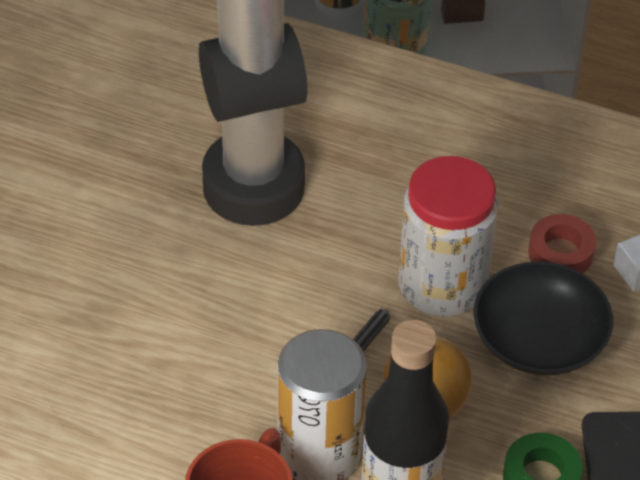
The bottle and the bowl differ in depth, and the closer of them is the bottle.
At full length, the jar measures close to 0.14 m.
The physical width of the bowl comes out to 0.11 m.
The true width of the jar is 0.07 m.
